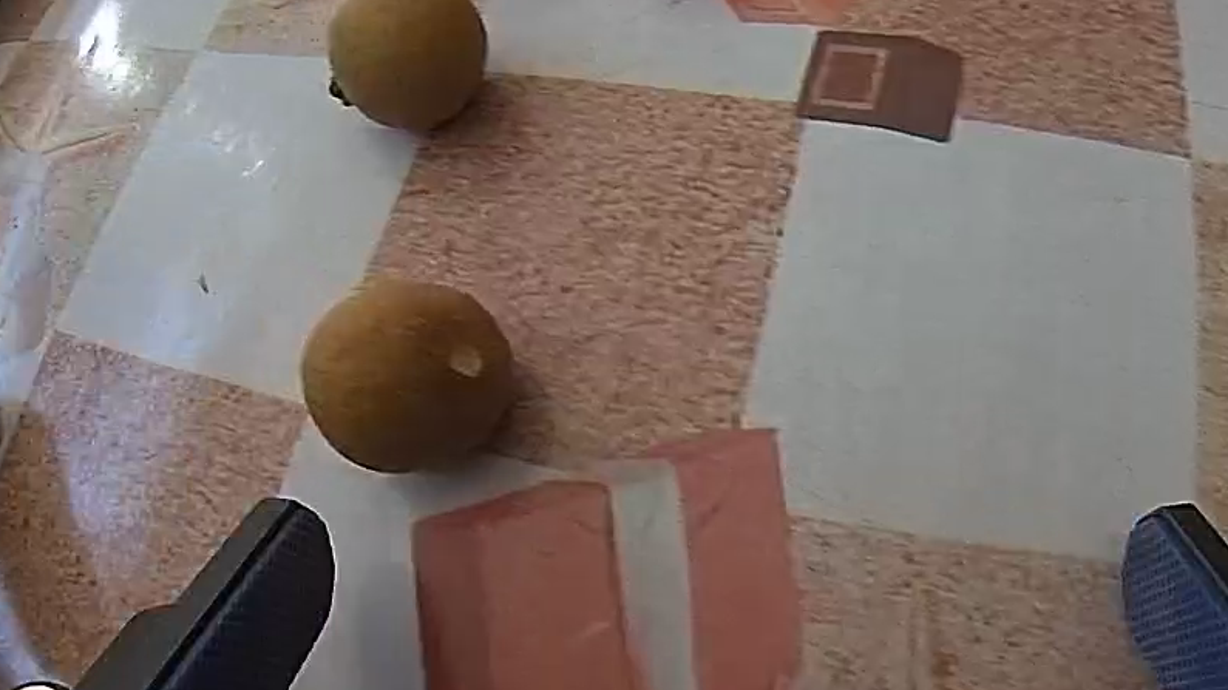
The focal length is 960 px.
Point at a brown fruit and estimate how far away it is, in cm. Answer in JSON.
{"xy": [407, 374], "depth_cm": 10.8}
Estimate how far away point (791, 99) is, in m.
0.149
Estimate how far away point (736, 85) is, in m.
0.153
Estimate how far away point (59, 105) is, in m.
0.169
